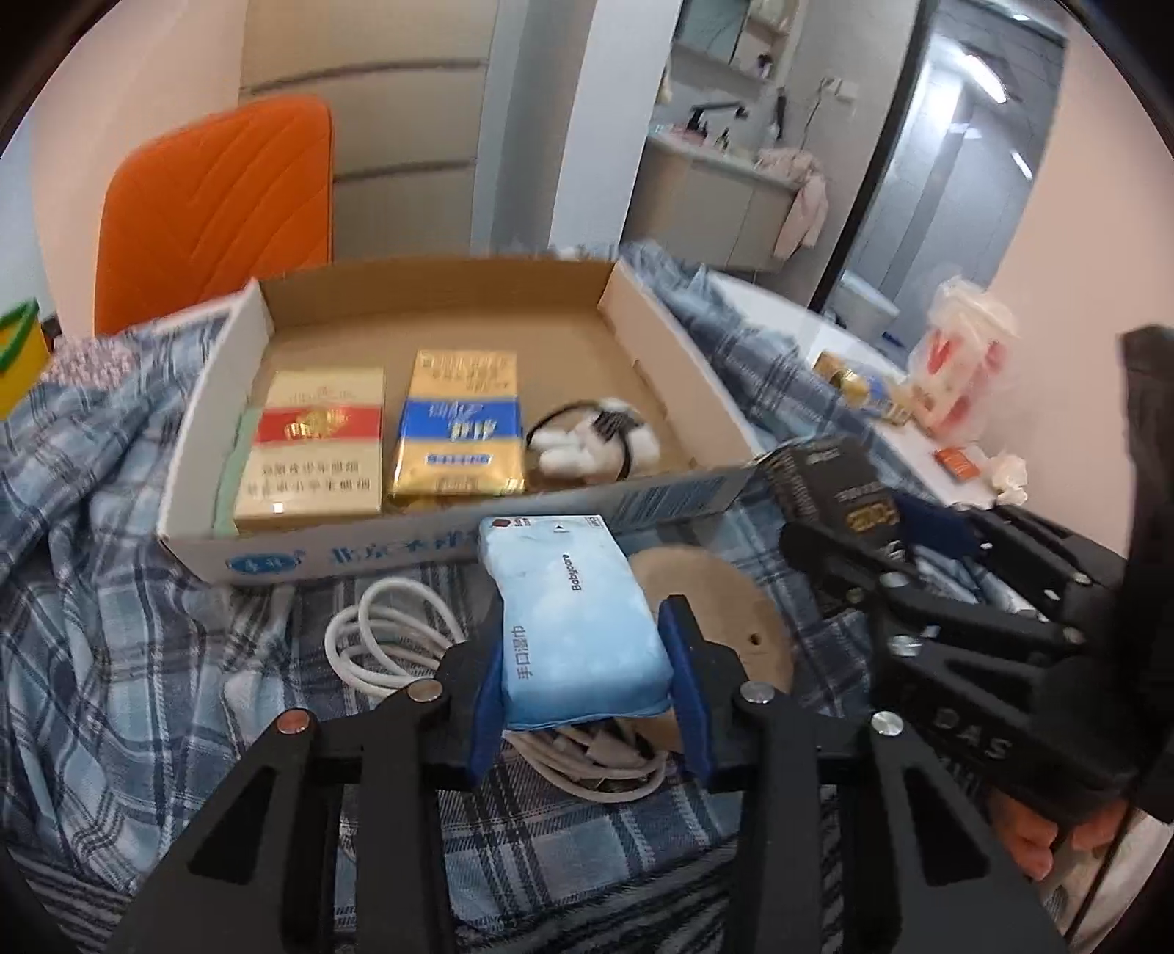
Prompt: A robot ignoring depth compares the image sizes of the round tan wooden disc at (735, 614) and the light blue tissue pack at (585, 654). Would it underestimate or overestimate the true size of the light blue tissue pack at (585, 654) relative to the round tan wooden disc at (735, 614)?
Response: Overestimate

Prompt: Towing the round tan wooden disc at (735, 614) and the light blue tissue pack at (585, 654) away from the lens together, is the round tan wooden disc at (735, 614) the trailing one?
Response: No

